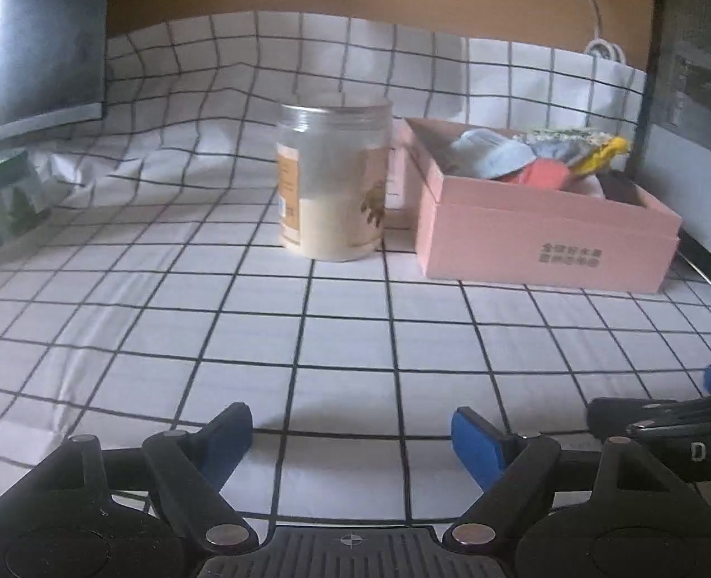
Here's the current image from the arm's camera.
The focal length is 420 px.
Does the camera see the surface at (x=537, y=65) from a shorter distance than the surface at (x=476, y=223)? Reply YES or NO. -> NO
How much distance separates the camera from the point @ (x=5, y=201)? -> 0.240 m
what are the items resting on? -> a white cloth with a dark grid pattern
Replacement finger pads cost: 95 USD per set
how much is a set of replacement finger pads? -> 95 USD
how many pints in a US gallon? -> 8 pints
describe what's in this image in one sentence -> A gripper with blue-tipped fingers faces a table with a clear jar of pale powder and an open pink box full of cloth-like items.
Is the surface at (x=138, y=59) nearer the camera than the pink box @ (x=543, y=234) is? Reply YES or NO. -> NO
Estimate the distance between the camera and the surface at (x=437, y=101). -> 0.420 m
